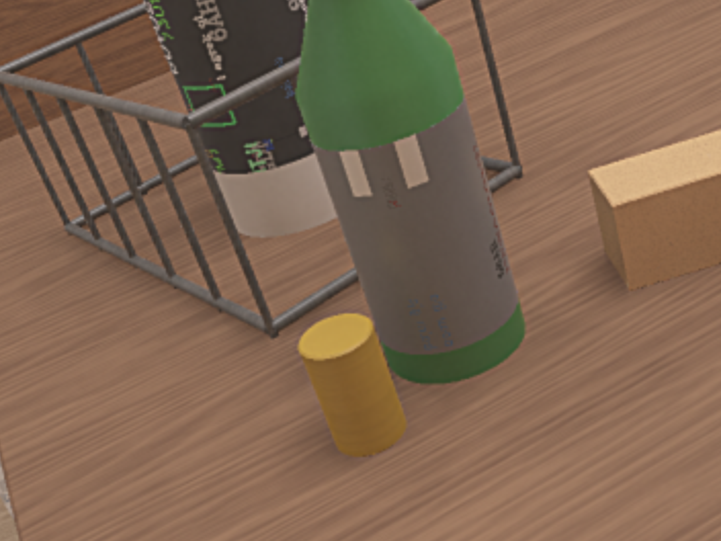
Work out how far the box at (717,197) is from the camera's viewpoint.
43.0 centimetres
distance from camera to point (275,93)?
56.4 centimetres
Between the bottle at (402,162) and point (433,50), how far is it?
4.1 centimetres
which of the bottle at (402,162) and point (158,95) does the camera see from farther away
point (158,95)
nearer the camera? point (197,179) or the cylinder at (353,384)
the cylinder at (353,384)
Point (398,1) or point (646,253): which one is farther away from the camera?
point (646,253)
What depth does the camera see point (402,251) at?
40.1 centimetres
